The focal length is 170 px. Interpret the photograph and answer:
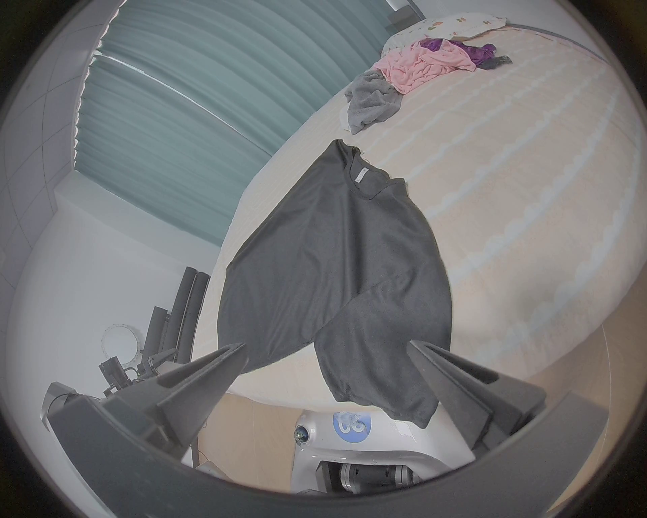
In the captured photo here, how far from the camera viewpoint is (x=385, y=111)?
0.317 meters

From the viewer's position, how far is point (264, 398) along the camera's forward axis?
0.866 feet

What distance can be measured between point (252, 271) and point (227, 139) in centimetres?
161.9

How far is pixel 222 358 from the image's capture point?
68 millimetres

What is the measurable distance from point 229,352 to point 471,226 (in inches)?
8.98

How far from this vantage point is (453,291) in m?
0.139

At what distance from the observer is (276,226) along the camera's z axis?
0.439 metres

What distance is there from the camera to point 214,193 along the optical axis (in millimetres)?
1789

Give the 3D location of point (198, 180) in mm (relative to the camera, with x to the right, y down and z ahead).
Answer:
(-1419, -896, 1613)

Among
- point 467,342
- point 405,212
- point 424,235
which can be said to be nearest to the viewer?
point 467,342

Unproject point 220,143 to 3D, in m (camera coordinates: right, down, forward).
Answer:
(-0.985, -1.115, 1.336)

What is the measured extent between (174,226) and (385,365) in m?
2.918

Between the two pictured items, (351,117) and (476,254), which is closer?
(476,254)

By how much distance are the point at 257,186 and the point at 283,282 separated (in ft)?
3.023

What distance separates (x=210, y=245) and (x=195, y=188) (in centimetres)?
94.4

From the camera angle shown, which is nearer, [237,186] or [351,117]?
[351,117]

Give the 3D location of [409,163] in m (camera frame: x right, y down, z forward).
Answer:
(0.135, -0.151, 0.236)

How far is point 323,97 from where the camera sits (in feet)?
3.715

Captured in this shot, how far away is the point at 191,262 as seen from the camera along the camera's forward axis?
2032 millimetres

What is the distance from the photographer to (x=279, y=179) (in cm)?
70.6

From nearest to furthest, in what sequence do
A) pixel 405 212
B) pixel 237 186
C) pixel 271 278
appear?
pixel 405 212 < pixel 271 278 < pixel 237 186

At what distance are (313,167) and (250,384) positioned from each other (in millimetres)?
513
